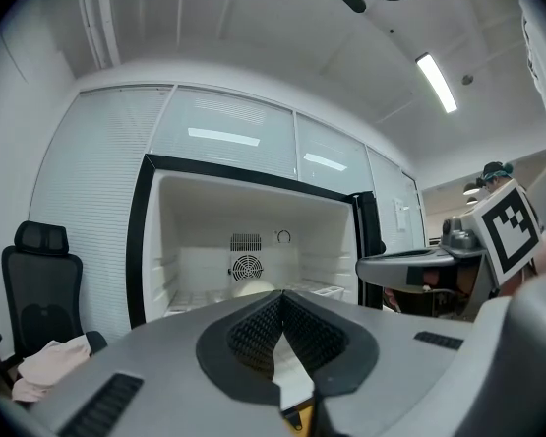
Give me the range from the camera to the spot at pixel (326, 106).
~1.5 m
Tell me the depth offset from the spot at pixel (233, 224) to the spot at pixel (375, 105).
~1.4 m
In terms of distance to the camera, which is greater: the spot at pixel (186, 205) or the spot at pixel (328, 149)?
the spot at pixel (328, 149)
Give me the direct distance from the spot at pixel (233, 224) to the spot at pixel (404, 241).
~2.5 m
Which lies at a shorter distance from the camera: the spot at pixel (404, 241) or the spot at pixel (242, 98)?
the spot at pixel (242, 98)
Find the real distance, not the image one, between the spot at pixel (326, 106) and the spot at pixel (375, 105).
~1.2 m
